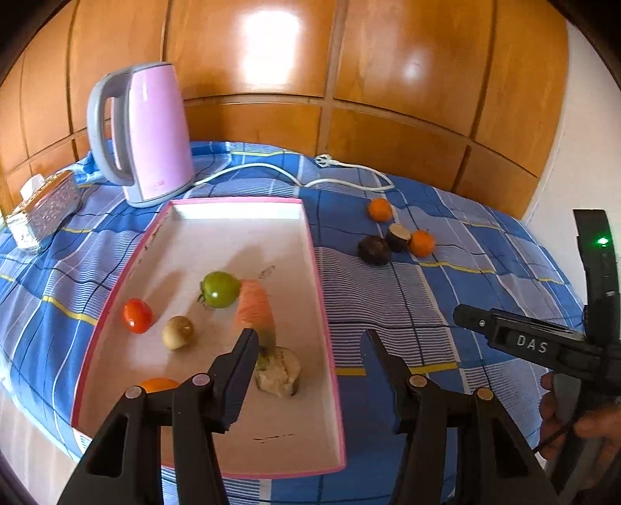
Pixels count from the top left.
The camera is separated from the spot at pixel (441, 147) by 46.8 cm.
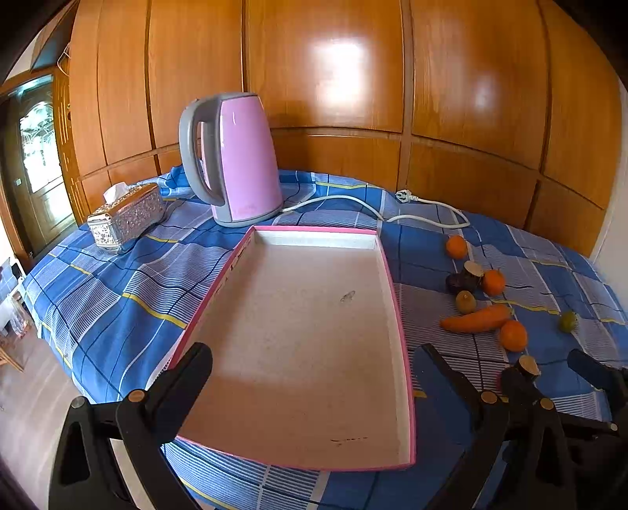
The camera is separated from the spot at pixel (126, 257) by 36.3 cm.
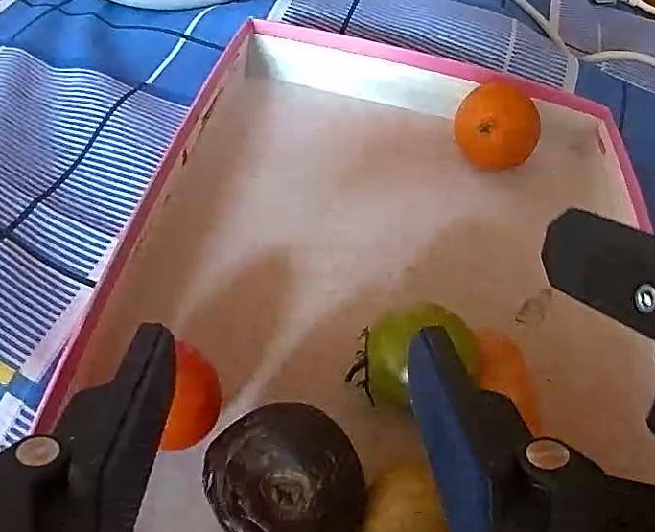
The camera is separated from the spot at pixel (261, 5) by 31.0 cm.
